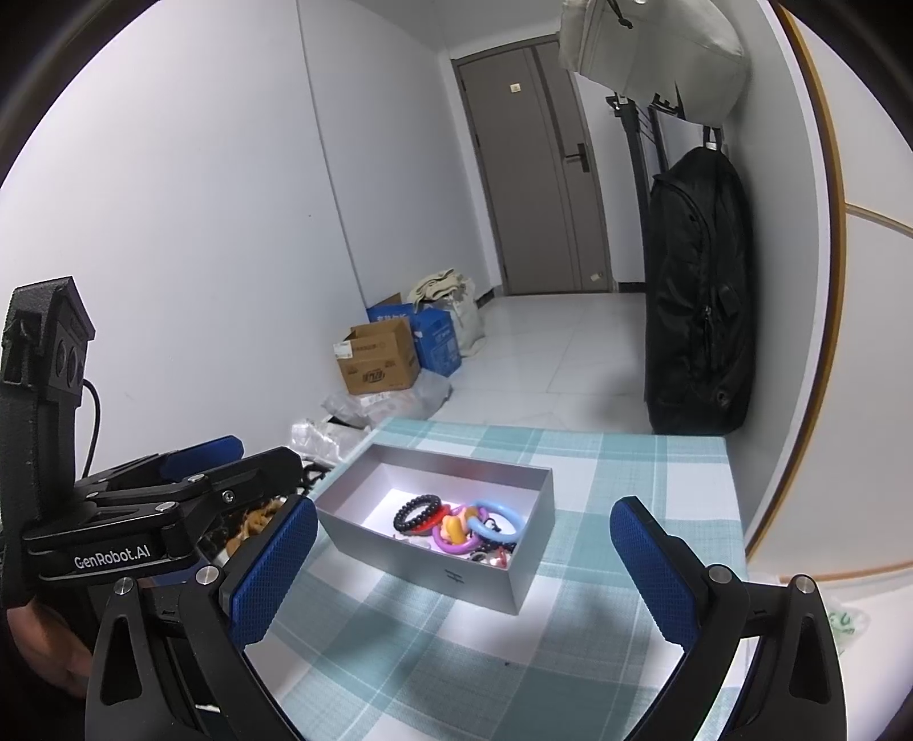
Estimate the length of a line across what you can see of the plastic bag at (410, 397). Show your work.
True size ≈ 45.2 cm
Opposite edges: (338, 417), (451, 387)
Size in the image = √((451 - 338)² + (417 - 387)²) = 117 px
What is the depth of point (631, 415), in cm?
106.3
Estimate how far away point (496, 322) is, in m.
2.132
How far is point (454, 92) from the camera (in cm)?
186.5
